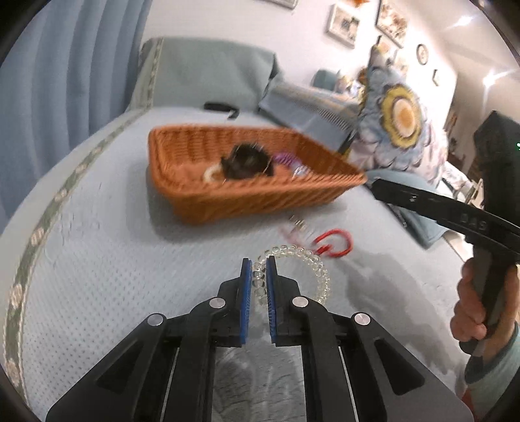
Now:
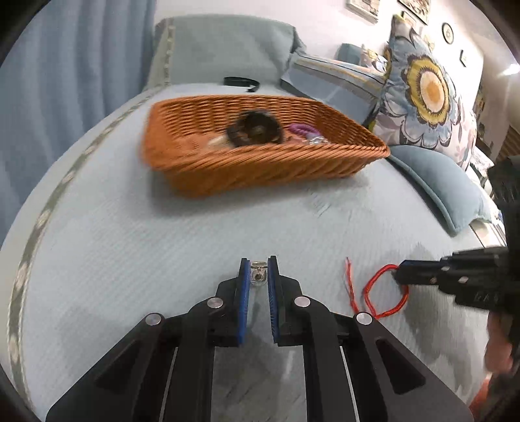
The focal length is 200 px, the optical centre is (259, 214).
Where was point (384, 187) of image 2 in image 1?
[360, 210]
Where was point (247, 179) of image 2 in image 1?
[246, 207]
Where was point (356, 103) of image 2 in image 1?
[332, 131]
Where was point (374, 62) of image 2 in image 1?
[349, 88]
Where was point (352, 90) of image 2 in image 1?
[328, 118]
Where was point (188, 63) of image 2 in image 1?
[171, 86]
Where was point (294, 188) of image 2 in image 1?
[283, 214]
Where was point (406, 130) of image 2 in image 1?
[379, 155]
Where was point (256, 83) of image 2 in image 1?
[236, 109]
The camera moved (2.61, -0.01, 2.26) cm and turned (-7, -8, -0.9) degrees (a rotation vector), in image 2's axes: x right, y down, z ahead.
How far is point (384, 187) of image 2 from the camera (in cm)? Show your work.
Match in image 1: (360, 210)
Lens distortion: too large to triangulate
Depth by eye ≈ 26.9 cm
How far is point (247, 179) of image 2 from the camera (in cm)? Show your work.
Match in image 1: (246, 207)
Lens distortion: small
Corrected for the turn = (246, 207) rotated by (7, 8, 0.9) degrees = (274, 182)
Disparity in x = 274 - 247 = 27 px
Pixels from centre = 274 - 259 = 15 px
Depth = (focal length * move right - pixels from centre * move ahead) / disparity = (200 * 2.61 - 15 * 2.26) / 27 = (522 - 33.9) / 27 = 488.1 / 27 = 18.1 cm
